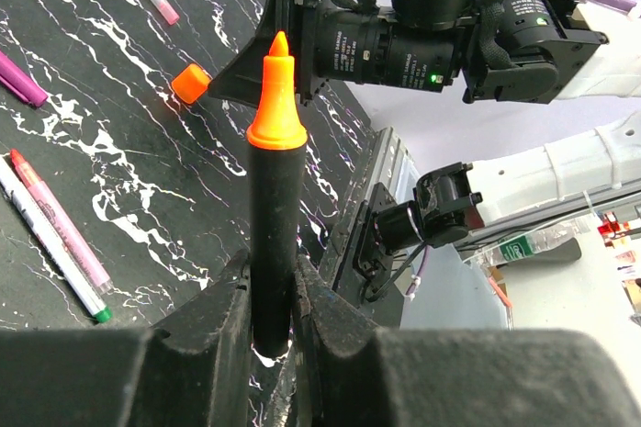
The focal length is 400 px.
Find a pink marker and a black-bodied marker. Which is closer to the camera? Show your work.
Pink marker: at (67, 227), depth: about 24.8 cm
Black-bodied marker: at (278, 178), depth: about 10.3 cm
Compare the depths: 10.3 < 24.8
Closer to the camera: black-bodied marker
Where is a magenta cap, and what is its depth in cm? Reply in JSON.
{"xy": [15, 76], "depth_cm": 25.9}
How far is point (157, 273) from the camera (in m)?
0.296
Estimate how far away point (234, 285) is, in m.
0.105
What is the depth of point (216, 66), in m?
0.444
